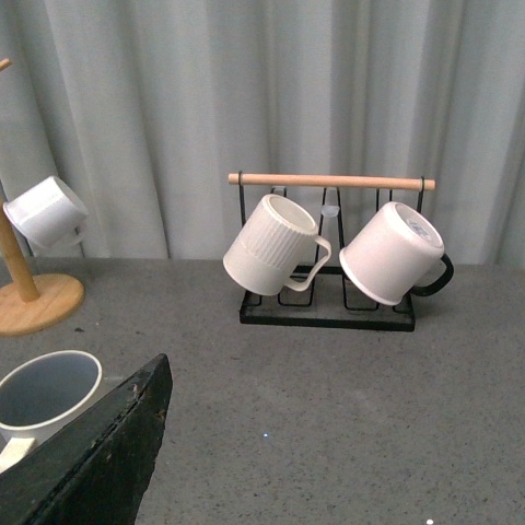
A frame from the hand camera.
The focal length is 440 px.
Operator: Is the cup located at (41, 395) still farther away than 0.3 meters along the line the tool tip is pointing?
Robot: no
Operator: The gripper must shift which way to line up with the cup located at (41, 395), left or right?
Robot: left
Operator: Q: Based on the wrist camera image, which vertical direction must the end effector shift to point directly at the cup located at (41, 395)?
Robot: down
